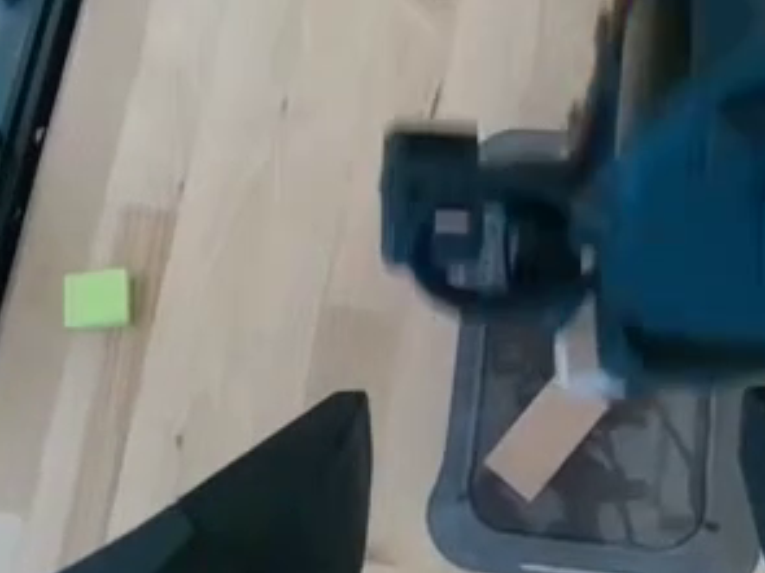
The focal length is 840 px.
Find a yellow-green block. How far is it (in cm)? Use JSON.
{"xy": [94, 291], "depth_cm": 46.0}
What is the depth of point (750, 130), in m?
0.170
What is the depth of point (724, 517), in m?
0.403
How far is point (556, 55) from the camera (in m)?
0.483
